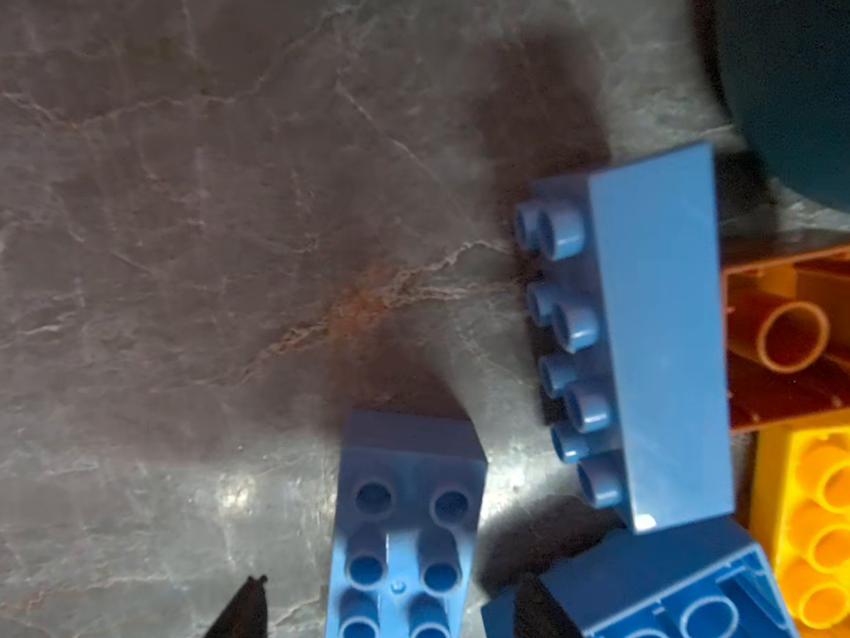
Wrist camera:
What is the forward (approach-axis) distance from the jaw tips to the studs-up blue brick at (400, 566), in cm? 1.0 centimeters
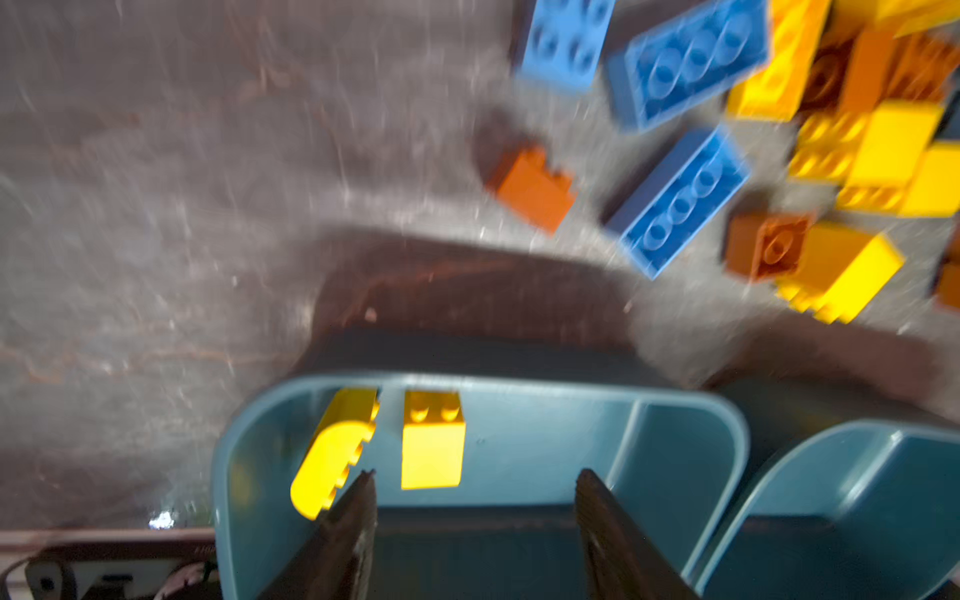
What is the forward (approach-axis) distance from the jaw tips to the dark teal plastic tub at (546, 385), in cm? 4.5 centimeters
